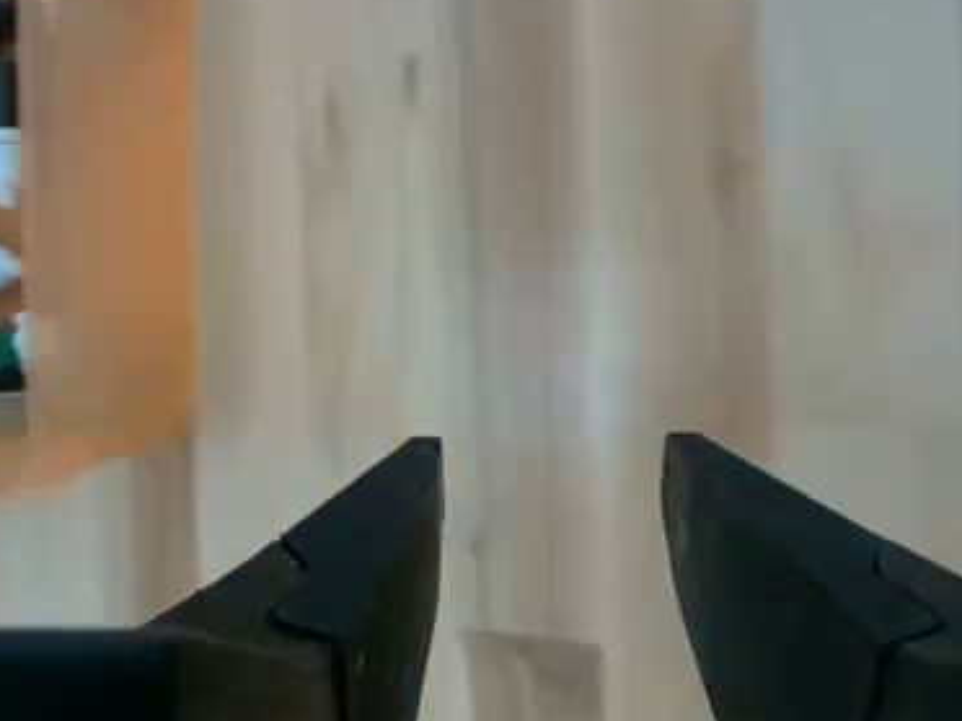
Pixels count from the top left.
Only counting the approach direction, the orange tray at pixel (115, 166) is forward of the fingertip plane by 137 mm.
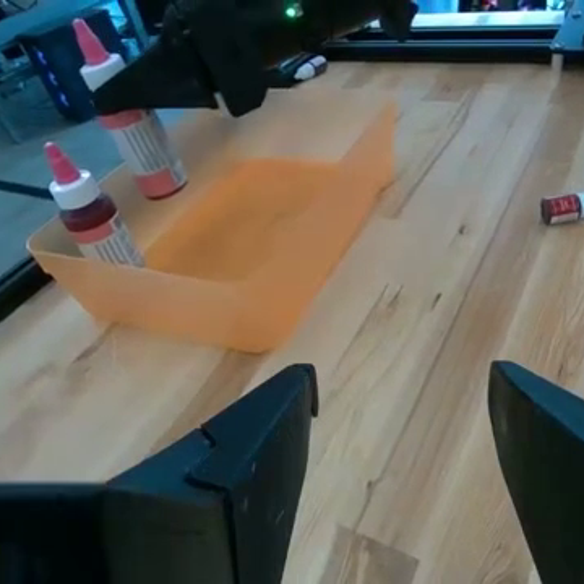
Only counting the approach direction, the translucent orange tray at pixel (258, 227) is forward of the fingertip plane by 333 mm.
